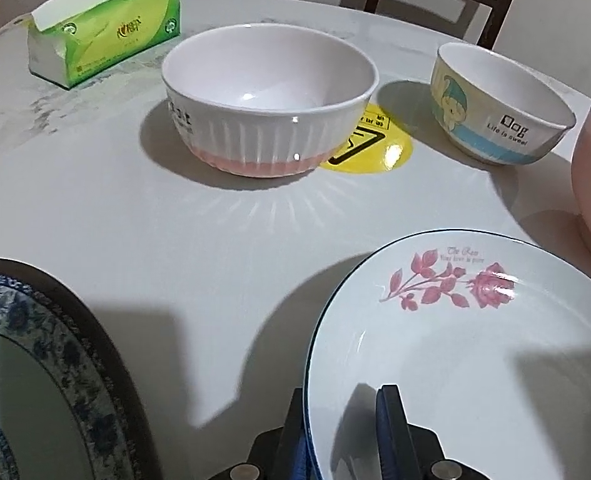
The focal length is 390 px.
### Can you see the white rose plate? Answer in JSON.
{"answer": true}

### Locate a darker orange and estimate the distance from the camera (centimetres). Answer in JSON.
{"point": null, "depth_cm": null}

